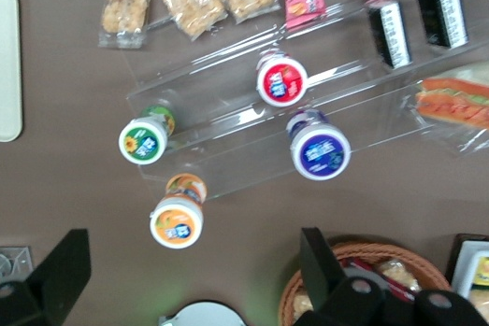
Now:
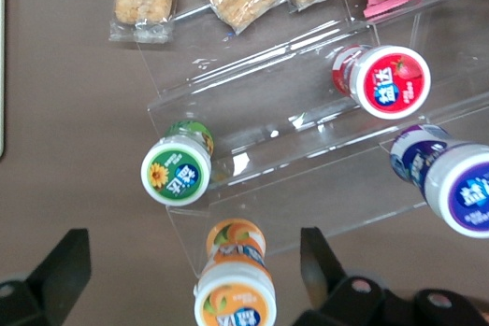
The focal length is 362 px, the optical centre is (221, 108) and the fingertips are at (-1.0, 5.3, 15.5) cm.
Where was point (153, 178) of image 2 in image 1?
[127, 146]
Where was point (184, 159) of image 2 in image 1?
[147, 133]
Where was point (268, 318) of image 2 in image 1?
[196, 231]
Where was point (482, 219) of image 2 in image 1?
[319, 168]
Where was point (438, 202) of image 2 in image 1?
[293, 158]
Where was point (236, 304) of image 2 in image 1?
[175, 221]
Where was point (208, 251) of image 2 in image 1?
[165, 194]
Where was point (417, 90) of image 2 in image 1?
[298, 87]
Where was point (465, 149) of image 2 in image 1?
[311, 127]
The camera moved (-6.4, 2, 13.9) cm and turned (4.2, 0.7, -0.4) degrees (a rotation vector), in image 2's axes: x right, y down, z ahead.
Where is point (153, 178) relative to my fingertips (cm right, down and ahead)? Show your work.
In image 1: (127, 146)
Lens distortion: small
Without the rotation = (127, 146) rotated by (-4.2, -0.7, 0.4) degrees = (121, 173)
Parallax in x = 121 − 153 = -32 px
Pixels from centre = 121 − 221 = -100 px
Depth = (focal length × move right − pixels from centre × move ahead) / parallax = (362 × (-6.4) − (-100) × 13.9) / (-32) = (-2316.8 − (-1390)) / (-32) = -926.8 / (-32) = 29.0 cm
Right of the camera = (x − centre x) × depth / focal length = (153 − 221) × 29.0 / 362 = -5.4 cm
Down from the camera = (y − centre y) × depth / focal length = (178 − 108) × 29.0 / 362 = 5.6 cm
From the fingertips = (right, down, depth) − fingertips = (-5.4, 5.6, 29.0) − (-1.0, 5.3, 15.5) = (-4.4, 0.3, 13.5) cm
If I closed now, would that point be between the fingertips? no
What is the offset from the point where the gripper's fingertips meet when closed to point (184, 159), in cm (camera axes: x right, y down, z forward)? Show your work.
In image 1: (147, 133)
Lens distortion: small
Without the rotation = (147, 133) rotated by (-4.2, -0.7, 0.4) degrees = (142, 159)
Parallax in x = 142 − 184 = -42 px
Pixels from centre = 142 − 221 = -79 px
Depth = (focal length × move right − pixels from centre × move ahead) / parallax = (362 × (-6.4) − (-79) × 13.9) / (-42) = (-2316.8 − (-1098.1)) / (-42) = -1218.7 / (-42) = 29.0 cm
Right of the camera = (x − centre x) × depth / focal length = (184 − 221) × 29.0 / 362 = -3.0 cm
Down from the camera = (y − centre y) × depth / focal length = (159 − 108) × 29.0 / 362 = 4.1 cm
From the fingertips = (right, down, depth) − fingertips = (-3.0, 4.1, 29.0) − (-1.0, 5.3, 15.5) = (-2.0, -1.2, 13.5) cm
If I closed now, would that point be between the fingertips? no
